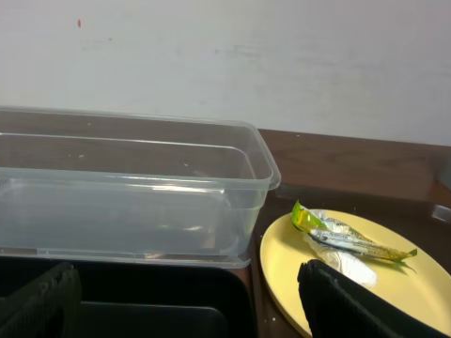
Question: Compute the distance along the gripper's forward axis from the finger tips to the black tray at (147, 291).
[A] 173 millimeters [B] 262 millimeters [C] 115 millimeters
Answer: [C] 115 millimeters

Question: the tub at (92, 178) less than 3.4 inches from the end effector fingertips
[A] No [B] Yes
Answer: [A] No

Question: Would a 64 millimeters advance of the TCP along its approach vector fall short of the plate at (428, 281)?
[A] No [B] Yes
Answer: [B] Yes

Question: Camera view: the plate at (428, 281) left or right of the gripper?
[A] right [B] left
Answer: [A] right

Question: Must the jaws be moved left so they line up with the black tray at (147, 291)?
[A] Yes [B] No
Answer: [A] Yes

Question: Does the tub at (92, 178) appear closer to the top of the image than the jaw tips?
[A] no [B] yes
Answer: [B] yes

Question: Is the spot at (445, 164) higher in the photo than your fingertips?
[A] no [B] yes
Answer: [B] yes

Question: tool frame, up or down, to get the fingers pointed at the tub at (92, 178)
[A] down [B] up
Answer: [A] down

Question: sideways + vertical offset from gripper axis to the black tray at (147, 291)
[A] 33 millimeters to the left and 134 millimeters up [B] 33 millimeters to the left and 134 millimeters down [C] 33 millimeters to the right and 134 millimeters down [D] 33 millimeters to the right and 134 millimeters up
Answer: [B] 33 millimeters to the left and 134 millimeters down

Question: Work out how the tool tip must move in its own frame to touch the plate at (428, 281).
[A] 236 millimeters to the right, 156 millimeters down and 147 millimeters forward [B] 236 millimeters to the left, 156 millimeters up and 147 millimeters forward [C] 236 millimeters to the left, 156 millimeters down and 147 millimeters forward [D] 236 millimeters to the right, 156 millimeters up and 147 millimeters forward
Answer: [A] 236 millimeters to the right, 156 millimeters down and 147 millimeters forward

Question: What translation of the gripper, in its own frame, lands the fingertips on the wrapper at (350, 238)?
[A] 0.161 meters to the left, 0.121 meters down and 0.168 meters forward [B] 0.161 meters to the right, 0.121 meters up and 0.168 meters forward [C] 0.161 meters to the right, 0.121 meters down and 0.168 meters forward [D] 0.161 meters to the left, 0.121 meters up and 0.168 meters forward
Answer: [C] 0.161 meters to the right, 0.121 meters down and 0.168 meters forward

